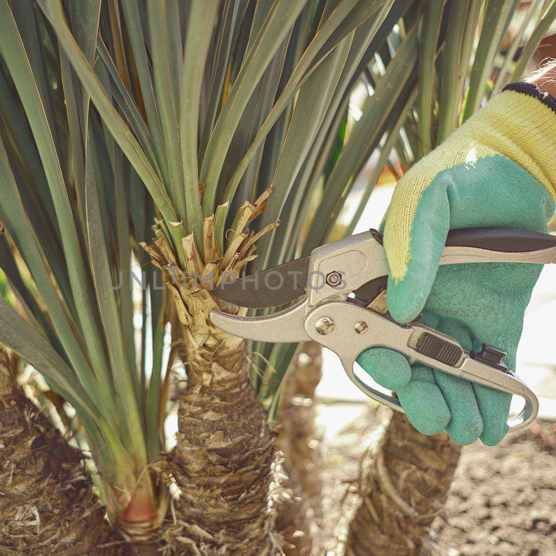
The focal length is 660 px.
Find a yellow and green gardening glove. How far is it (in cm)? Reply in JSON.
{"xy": [477, 295], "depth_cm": 36.8}
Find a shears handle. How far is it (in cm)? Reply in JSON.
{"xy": [416, 347], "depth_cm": 36.1}
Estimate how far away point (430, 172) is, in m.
0.343
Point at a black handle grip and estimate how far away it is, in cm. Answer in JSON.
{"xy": [502, 239], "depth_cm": 33.4}
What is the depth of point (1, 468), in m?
0.350
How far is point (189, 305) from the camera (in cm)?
34.0
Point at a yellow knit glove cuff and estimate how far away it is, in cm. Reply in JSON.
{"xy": [539, 141], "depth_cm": 35.9}
